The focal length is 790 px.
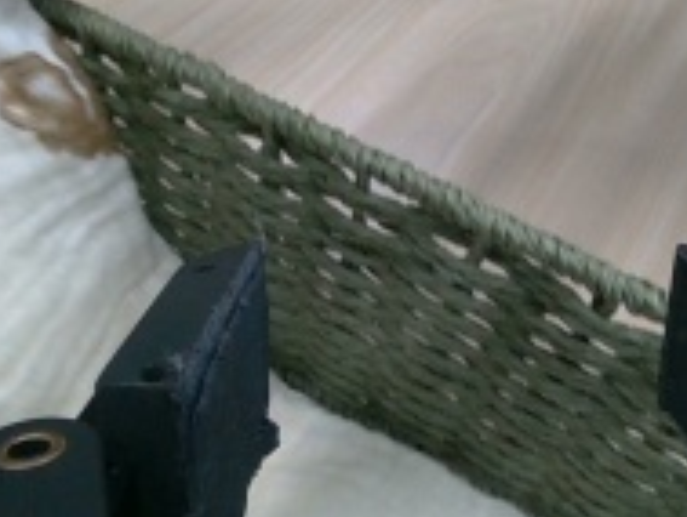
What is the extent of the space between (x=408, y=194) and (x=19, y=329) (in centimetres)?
8.9

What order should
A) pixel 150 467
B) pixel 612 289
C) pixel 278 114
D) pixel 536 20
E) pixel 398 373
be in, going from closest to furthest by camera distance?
pixel 150 467
pixel 612 289
pixel 278 114
pixel 398 373
pixel 536 20

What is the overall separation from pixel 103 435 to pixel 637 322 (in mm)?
112

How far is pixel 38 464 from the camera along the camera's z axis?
67 mm

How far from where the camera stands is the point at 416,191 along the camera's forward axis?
16.1 cm

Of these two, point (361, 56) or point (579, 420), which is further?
point (361, 56)

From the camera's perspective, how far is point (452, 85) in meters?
0.35

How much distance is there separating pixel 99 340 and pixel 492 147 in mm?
197

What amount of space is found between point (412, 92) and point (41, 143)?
0.20 metres

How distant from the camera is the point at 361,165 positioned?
16.5 cm

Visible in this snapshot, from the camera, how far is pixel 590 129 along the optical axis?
338 mm

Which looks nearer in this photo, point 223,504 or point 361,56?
point 223,504

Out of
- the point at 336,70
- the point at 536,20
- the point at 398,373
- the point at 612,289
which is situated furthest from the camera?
the point at 536,20

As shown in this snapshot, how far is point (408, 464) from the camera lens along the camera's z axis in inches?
8.90

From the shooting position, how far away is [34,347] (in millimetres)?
178

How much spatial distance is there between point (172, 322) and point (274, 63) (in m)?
0.29

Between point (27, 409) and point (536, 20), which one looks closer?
point (27, 409)

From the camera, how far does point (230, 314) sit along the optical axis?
0.288ft

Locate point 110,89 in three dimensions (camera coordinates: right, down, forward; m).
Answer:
(-0.057, -0.042, 0.198)

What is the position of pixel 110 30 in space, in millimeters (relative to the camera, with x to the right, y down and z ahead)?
(-53, -52, 183)

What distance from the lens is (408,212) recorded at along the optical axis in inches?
6.56

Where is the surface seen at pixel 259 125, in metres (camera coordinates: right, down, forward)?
(-0.018, -0.029, 0.176)

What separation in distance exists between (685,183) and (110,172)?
239 millimetres
